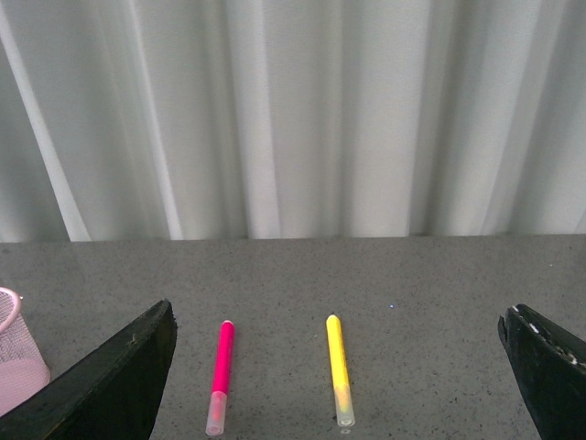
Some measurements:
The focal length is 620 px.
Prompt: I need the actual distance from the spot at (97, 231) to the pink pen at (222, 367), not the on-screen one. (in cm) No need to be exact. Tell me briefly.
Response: roughly 30cm

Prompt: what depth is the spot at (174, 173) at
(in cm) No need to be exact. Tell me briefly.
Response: 66cm from the camera.

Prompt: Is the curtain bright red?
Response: No, the curtain is pale grey.

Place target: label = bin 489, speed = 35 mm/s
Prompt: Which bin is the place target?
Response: The place target is bin 489.

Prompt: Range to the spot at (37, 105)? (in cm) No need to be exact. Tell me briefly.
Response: It's 60cm away.

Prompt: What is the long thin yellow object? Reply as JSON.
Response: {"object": "pen or marker"}

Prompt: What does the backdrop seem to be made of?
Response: Pale grey curtain fabric

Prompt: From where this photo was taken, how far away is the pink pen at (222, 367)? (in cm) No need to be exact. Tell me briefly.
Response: It's roughly 49cm from the lens.

